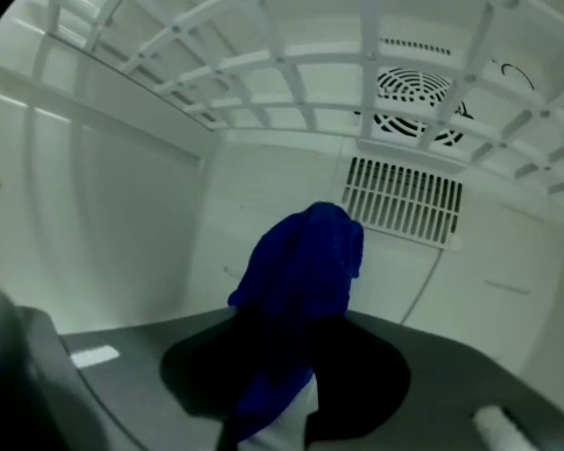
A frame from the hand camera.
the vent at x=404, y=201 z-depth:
11.0 cm
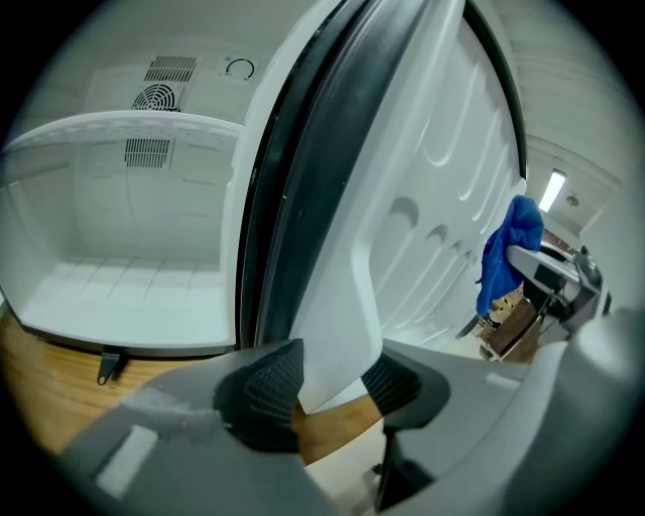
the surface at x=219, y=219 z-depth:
24.6 cm
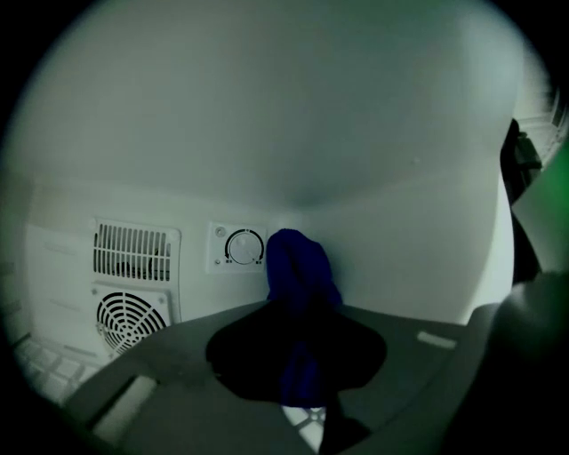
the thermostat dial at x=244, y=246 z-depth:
14.5 cm
